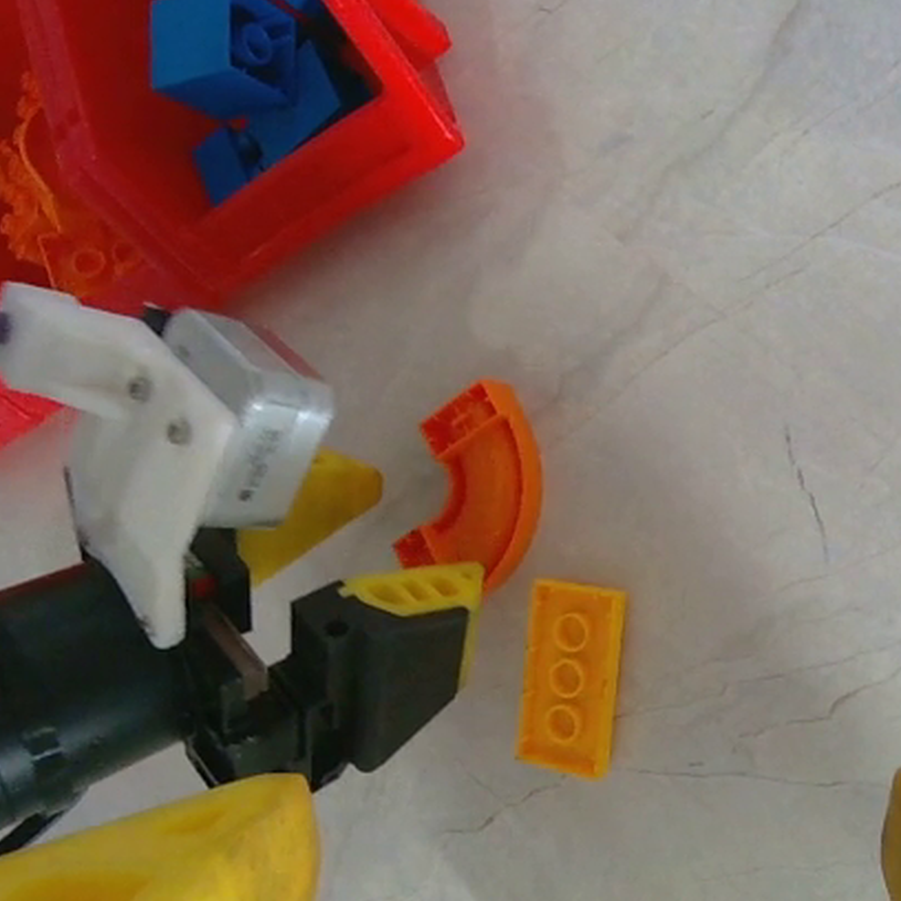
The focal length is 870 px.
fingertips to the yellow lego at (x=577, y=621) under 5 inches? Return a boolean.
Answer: false
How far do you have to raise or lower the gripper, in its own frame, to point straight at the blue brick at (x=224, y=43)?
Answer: up 3.2 inches
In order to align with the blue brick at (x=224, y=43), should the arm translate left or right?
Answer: left
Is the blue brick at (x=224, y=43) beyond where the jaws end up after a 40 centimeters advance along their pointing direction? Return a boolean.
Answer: false
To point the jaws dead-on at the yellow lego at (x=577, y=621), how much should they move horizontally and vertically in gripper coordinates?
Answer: left 0.2 inches and down 3.9 inches
